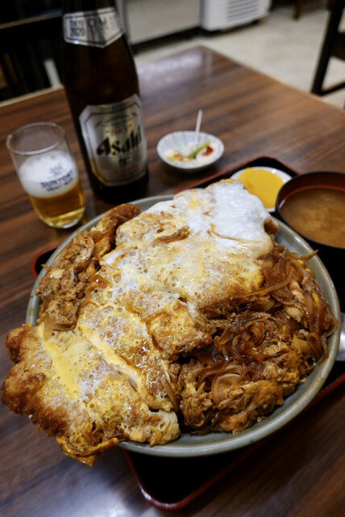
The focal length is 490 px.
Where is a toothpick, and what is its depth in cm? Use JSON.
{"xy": [197, 128], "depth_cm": 61.6}
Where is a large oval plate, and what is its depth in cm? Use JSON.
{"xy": [278, 414], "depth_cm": 34.1}
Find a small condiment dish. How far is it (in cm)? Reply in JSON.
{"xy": [189, 149], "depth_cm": 61.6}
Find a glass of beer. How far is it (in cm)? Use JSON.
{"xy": [47, 173], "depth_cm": 49.5}
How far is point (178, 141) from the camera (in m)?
0.63
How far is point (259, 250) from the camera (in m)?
0.37
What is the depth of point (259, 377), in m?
0.34
